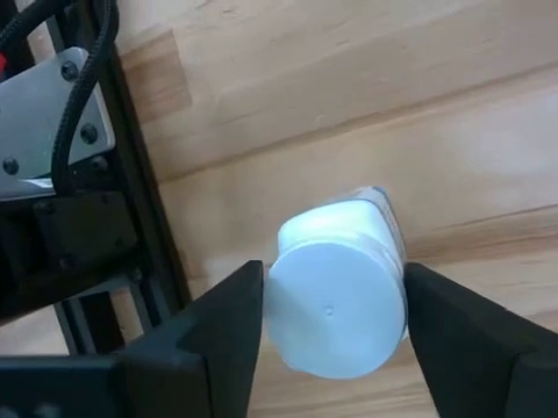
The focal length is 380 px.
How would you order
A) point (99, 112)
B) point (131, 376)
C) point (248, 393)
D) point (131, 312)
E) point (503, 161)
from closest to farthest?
1. point (131, 376)
2. point (248, 393)
3. point (503, 161)
4. point (99, 112)
5. point (131, 312)

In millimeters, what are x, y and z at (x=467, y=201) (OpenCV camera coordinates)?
(78, -3, 152)

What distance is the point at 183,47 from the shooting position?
0.580 ft

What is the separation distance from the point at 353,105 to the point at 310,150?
0.087 feet

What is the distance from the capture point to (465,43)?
0.470ft

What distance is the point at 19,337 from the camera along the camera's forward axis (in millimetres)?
234

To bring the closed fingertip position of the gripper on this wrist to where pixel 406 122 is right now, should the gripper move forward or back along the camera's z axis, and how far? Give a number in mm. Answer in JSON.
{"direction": "forward", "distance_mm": 45}

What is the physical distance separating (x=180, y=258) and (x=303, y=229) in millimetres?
107

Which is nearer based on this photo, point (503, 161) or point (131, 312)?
point (503, 161)

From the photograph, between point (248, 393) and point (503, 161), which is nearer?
point (248, 393)

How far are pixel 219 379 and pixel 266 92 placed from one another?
13.1 centimetres

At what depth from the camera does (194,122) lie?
0.181m

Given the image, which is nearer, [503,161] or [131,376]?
[131,376]

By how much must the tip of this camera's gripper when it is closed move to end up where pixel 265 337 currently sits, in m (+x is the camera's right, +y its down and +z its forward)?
(-0.023, 0.043, 0.077)

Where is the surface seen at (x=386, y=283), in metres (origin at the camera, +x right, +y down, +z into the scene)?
(0.026, 0.018, 0.088)

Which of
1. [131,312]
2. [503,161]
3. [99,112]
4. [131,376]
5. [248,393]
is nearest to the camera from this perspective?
[131,376]

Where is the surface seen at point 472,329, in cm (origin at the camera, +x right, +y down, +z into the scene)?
(3.6, 2.2, 6.7)

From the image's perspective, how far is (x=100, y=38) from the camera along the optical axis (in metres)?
0.160

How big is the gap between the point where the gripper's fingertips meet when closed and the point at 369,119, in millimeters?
79

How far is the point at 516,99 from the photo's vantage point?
141 mm

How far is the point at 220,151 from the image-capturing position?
0.179 meters

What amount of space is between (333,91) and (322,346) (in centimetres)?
10.9

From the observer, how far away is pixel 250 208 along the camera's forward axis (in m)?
0.180

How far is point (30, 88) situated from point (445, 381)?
19.5 cm

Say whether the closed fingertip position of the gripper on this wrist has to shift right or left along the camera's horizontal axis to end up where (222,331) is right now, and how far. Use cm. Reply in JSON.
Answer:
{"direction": "left", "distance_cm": 2.6}

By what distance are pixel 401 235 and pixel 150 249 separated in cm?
11.5

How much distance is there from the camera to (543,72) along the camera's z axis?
0.137 meters
